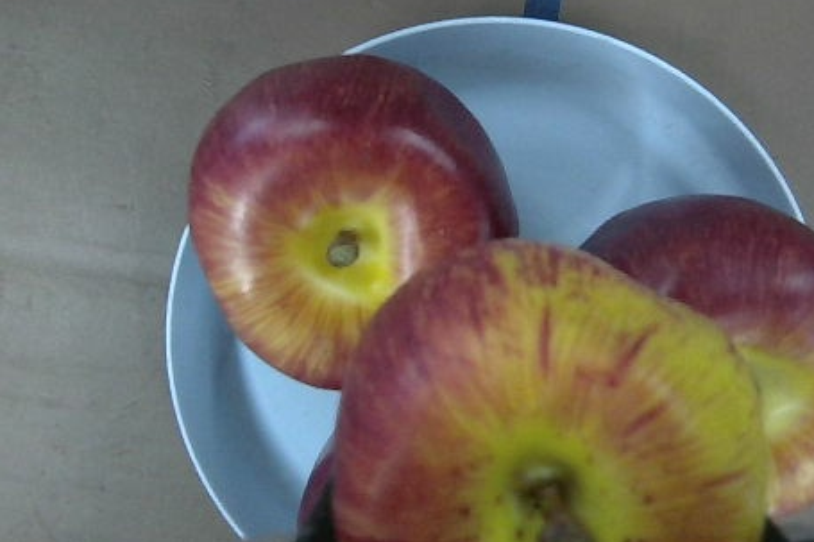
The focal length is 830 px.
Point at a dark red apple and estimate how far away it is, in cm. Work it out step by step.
Location: (342, 172)
Endpoints: (218, 300), (454, 94)
Span in pixels = sqrt((454 - 218)^2 + (300 - 94)^2) = 313 px
Physical span: about 7.0 cm
Distance = focal length * physical span / span in pixels = 830 * 7.0 / 313 = 18.6 cm
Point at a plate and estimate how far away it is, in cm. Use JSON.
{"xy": [596, 126], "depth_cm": 23.6}
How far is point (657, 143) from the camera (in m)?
0.234
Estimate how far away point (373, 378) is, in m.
0.118
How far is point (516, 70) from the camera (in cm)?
22.8
